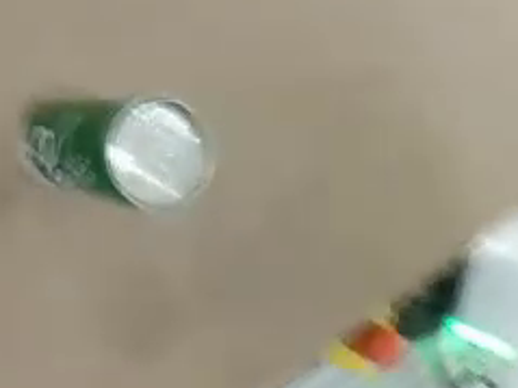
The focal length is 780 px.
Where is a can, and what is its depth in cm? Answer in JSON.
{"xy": [115, 150], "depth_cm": 33.9}
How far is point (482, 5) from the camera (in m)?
0.667
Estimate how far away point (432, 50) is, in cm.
63.5
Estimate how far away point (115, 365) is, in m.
0.508
